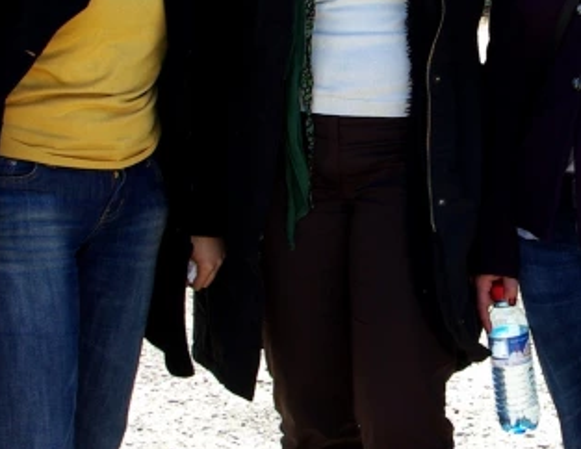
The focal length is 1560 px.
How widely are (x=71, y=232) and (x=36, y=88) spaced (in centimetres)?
26

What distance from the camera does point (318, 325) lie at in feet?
9.82

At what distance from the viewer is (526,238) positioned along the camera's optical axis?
286 cm

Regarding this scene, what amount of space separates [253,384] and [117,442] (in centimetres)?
28

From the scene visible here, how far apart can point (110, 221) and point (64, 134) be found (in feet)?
0.67

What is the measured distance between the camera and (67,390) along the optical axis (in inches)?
111

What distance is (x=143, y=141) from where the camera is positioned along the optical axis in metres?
2.88

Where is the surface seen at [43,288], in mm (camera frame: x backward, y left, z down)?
(-2773, 433, 112)

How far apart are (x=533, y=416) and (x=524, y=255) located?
344 millimetres

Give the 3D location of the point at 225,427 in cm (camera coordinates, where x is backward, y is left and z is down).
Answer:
(-450, 18, 58)

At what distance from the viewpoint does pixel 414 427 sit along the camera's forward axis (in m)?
2.96

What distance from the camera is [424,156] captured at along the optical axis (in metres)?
2.81

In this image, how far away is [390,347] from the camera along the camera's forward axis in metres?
2.92

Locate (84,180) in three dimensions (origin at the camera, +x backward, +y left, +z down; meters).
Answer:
(-2.80, 0.37, -0.08)

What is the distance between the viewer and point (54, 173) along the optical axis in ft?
9.09

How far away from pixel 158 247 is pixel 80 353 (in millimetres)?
246

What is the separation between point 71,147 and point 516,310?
0.88m

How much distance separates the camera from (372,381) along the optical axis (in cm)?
295
